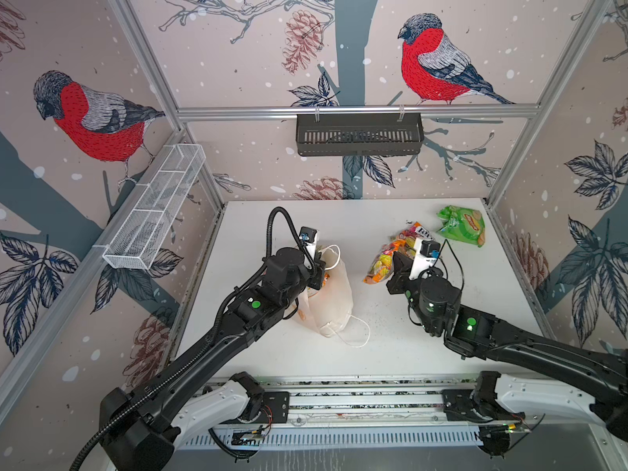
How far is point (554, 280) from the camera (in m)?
0.891
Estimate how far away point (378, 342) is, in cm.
86.7
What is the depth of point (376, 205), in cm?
124.9
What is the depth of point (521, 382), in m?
0.607
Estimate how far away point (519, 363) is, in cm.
48.4
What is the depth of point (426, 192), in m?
1.253
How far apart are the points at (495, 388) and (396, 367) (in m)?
0.263
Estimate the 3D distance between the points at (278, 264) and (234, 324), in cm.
12.7
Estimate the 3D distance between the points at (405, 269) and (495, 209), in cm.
84.0
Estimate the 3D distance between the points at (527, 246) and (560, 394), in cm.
61.9
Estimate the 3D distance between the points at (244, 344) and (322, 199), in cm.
83.1
